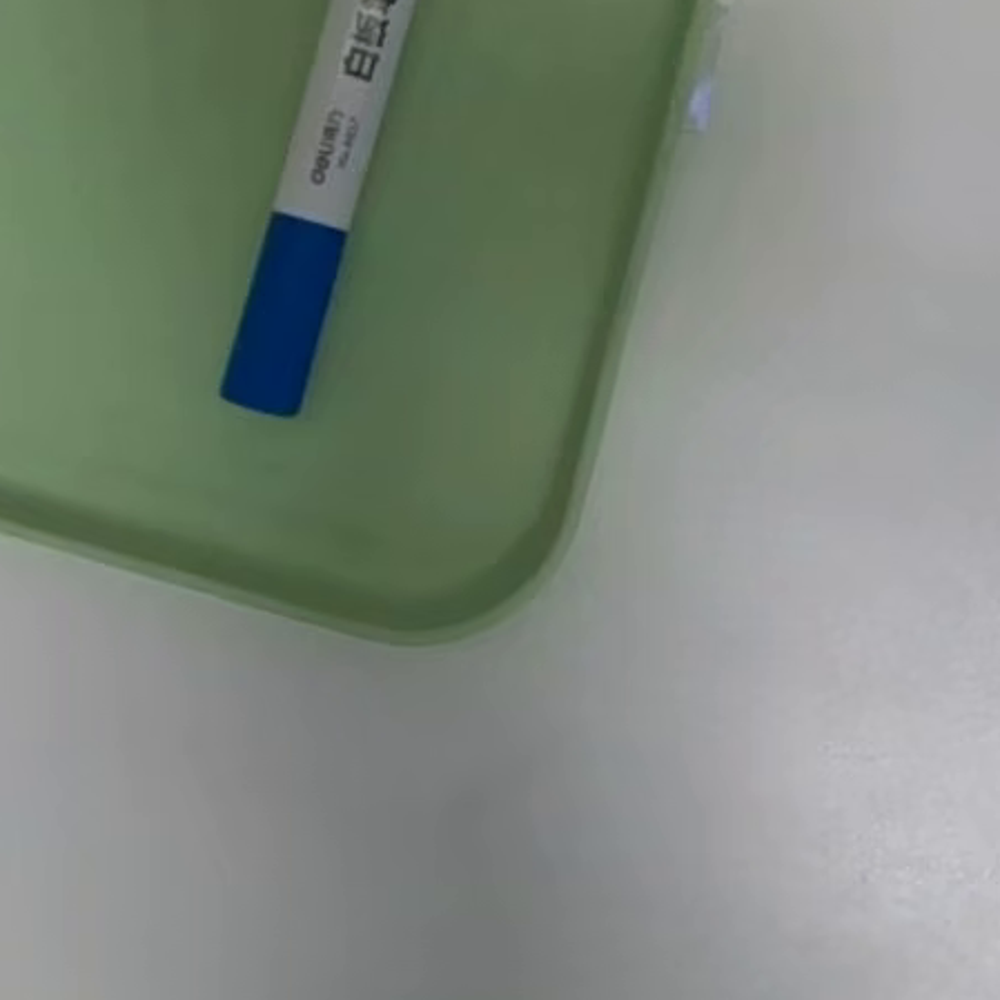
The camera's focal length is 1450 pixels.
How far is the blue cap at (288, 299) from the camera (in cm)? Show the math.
Physical span ≈ 3.8 cm
Endpoints: (257, 411), (311, 220)
Span in the image = sqrt((311 - 257)^2 + (411 - 220)^2) = 198 px
Distance from the camera = focal length * physical span / span in the image = 1450 * 3.8 / 198 = 27.8 cm
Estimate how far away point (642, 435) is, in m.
0.283
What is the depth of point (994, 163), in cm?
26.9
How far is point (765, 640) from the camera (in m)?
0.280
